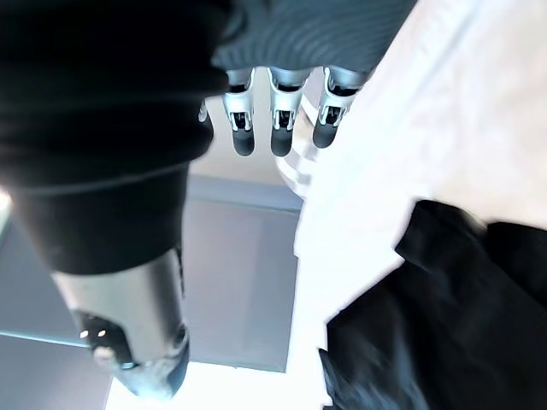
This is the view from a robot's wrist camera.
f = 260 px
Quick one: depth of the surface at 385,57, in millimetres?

Roughly 396 mm

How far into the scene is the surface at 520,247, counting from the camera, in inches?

Roughly 7.6 in

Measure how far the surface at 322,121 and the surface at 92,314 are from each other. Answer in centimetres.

Roughly 14.3 cm

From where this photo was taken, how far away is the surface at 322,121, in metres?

Roughly 0.154 m

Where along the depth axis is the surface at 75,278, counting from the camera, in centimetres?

Roughly 6.3 cm

